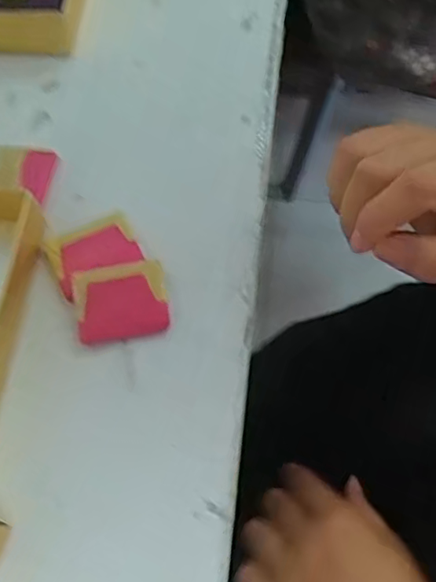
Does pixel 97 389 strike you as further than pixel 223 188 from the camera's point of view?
No

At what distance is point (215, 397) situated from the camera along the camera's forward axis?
252 mm

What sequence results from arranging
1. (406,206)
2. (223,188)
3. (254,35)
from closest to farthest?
1. (406,206)
2. (223,188)
3. (254,35)

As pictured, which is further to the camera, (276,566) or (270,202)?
(270,202)

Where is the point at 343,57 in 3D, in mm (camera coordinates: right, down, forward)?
(159, -295, 699)

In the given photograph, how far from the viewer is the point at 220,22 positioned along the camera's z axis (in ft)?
1.118

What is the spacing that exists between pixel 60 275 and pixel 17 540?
108mm

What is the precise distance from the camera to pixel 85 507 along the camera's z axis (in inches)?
9.35

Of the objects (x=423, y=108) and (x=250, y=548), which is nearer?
(x=250, y=548)

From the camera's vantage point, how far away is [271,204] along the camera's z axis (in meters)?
1.122

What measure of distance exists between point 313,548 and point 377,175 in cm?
20.0

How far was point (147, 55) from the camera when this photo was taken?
12.86 inches

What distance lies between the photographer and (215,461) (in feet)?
0.798

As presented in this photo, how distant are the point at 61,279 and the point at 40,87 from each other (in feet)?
0.402

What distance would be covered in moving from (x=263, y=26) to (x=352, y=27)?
36.4 centimetres

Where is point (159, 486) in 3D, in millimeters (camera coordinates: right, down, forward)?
(-23, 77, 240)

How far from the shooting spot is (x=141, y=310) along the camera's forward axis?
0.850ft

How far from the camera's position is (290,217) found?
114.1 centimetres

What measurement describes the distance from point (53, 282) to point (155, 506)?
0.107 m

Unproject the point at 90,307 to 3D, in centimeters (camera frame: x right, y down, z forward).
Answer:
(-5.6, 0.7, 25.8)

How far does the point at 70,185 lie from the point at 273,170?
2.780 ft

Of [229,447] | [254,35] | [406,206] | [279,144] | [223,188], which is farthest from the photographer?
[279,144]

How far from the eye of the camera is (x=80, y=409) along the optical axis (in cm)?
25.2
